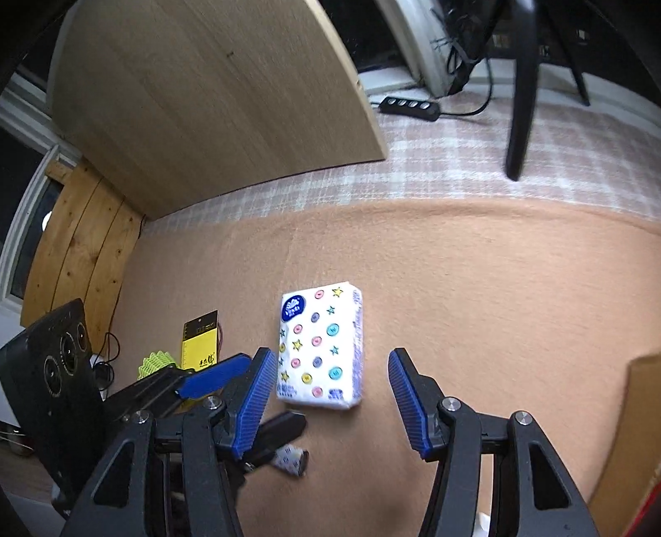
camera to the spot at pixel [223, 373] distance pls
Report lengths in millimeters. 154 millimeters.
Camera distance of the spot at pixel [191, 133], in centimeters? 23.6 centimeters.
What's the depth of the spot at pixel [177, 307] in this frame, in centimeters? 28.6 centimeters.
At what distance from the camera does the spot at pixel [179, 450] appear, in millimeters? 55 millimeters.
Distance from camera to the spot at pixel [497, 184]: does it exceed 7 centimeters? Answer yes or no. Yes.
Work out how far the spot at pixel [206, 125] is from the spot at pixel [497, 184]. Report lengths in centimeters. 27.8 centimeters.
